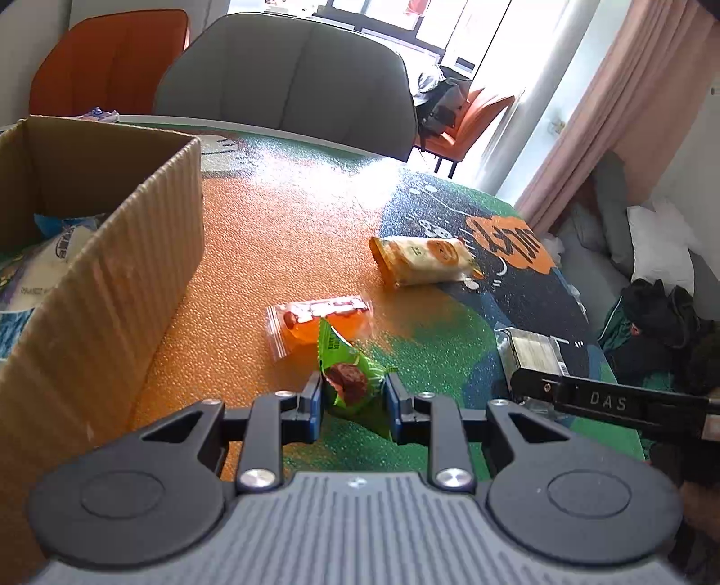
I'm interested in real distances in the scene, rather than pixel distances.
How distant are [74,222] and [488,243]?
397 mm

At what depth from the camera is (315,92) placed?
0.531 m

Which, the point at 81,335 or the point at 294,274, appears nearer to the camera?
the point at 81,335

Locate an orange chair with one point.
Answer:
(107,59)

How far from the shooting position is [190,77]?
1.410 feet

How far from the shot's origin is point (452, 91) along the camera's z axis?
1.471 meters

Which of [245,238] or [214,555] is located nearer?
[214,555]

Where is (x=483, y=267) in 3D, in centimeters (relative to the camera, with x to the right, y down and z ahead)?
(13.3, -3.7, 33.4)

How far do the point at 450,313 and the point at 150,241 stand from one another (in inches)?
8.77

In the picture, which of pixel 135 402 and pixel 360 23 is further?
pixel 360 23

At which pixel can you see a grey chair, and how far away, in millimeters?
[288, 76], 513 millimeters

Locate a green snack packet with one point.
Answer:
(346, 378)

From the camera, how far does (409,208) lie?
36.4cm

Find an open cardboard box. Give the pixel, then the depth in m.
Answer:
(112, 269), 0.093 m

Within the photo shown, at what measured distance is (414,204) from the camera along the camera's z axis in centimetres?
37.3

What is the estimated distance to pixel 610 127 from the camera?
1.196 metres

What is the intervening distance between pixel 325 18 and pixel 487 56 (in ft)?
4.644

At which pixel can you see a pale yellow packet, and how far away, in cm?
(423, 261), 26.3 cm

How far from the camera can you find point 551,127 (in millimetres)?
1415

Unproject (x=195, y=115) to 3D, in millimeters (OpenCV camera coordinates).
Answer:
(-280, -324, 471)

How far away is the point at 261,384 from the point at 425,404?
0.105 m

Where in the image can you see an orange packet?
[314,319]

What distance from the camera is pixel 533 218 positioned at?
167.8 cm
